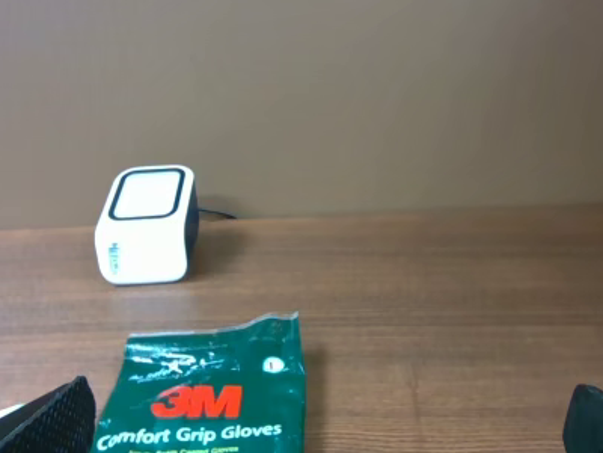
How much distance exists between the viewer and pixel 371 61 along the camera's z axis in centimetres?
55.3

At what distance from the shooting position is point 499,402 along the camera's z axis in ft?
1.073

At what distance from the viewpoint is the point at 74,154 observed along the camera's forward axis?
24.34 inches

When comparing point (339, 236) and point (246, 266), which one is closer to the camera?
point (246, 266)

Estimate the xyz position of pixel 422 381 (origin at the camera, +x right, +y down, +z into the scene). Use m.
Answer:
(0.089, 0.113, 0.353)

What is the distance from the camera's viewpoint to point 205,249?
56.8 cm

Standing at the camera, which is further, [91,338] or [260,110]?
[260,110]

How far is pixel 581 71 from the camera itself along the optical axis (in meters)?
0.545

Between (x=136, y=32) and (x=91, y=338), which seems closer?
(x=91, y=338)

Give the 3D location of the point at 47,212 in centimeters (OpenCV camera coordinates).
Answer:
(-32.9, -1.9, 65.3)

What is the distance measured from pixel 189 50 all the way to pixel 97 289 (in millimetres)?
278

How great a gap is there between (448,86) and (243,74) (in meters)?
0.238

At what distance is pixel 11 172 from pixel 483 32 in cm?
59.4

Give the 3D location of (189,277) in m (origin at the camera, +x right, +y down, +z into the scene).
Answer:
(-0.115, 0.052, 0.513)

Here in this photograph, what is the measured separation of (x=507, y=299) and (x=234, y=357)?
249 mm

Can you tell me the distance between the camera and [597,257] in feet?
1.603

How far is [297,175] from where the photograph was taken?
617mm

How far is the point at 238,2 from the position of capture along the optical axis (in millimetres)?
534

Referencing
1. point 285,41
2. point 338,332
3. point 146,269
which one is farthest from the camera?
point 285,41

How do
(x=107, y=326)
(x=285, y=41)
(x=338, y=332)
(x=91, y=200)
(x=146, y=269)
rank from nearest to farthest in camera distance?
(x=338, y=332), (x=107, y=326), (x=146, y=269), (x=285, y=41), (x=91, y=200)

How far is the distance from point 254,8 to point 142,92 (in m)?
0.163

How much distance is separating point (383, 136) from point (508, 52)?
16.9 centimetres

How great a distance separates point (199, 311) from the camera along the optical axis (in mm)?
454
